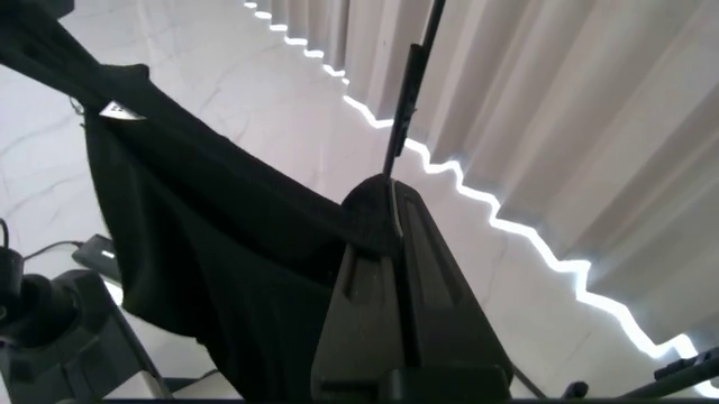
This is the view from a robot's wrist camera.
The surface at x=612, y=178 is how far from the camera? Maybe 1.025m.
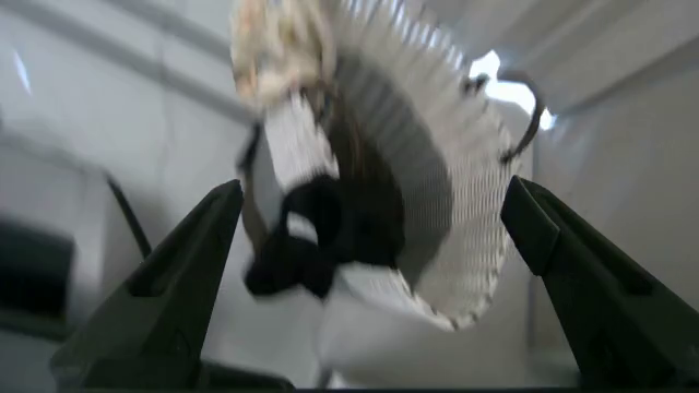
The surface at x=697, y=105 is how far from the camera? Maybe 0.889m.
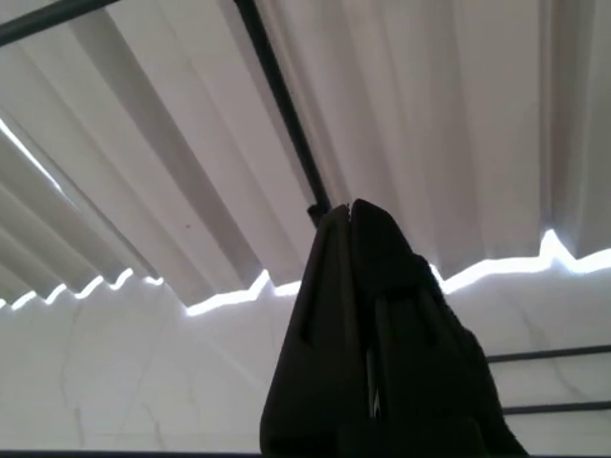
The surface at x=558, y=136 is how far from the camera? Maybe 1.043m.
